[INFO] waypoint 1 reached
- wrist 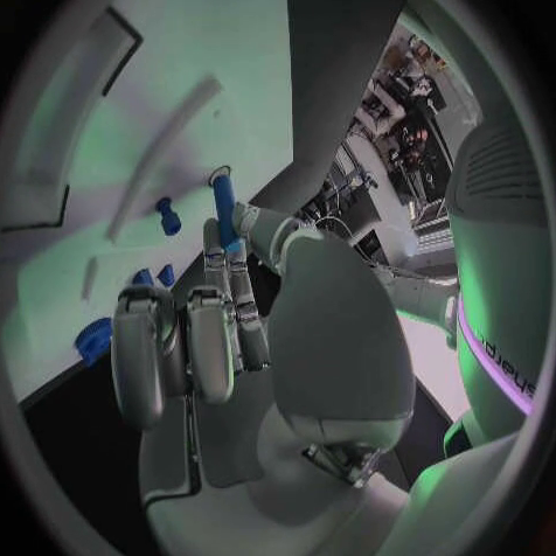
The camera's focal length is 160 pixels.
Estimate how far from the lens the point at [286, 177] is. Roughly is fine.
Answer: 25 centimetres.
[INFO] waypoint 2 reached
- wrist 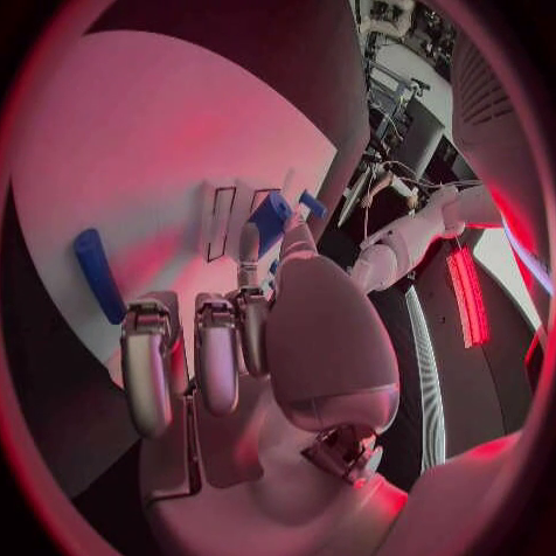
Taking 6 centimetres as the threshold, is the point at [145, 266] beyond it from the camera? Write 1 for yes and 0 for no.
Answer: 1
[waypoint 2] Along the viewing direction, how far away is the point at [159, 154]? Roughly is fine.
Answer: 6 centimetres.
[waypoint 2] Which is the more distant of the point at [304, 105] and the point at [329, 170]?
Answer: The point at [329, 170].
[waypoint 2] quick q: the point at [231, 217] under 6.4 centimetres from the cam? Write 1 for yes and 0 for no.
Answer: 0
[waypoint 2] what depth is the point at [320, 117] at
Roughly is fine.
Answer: 16 centimetres.
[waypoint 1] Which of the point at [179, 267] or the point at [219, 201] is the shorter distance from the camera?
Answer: The point at [219, 201].
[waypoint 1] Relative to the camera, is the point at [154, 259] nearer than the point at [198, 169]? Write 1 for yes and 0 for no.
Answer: 0
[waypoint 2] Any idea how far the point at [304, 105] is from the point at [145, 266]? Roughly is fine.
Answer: 19 centimetres.
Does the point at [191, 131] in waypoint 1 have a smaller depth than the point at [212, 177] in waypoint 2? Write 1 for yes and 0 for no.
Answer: 1
